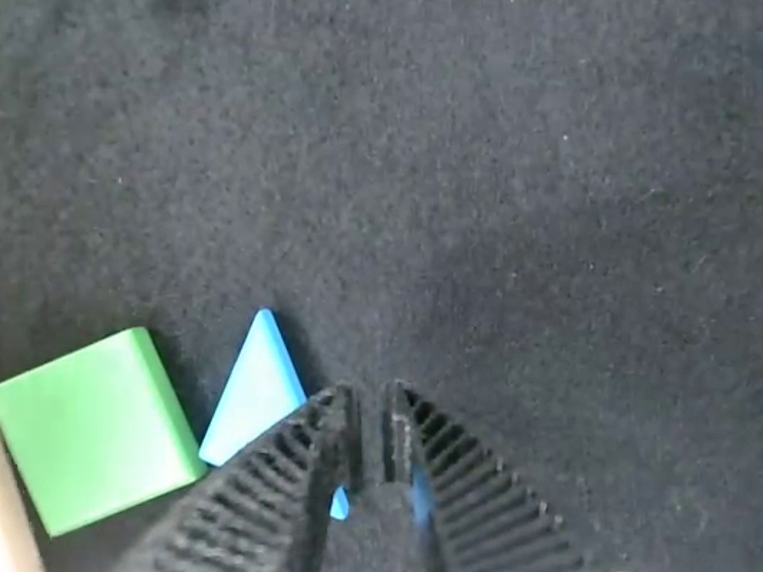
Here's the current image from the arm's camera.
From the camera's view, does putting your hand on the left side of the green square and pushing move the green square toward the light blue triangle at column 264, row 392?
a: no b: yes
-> b
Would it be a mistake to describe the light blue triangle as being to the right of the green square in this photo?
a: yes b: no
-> b
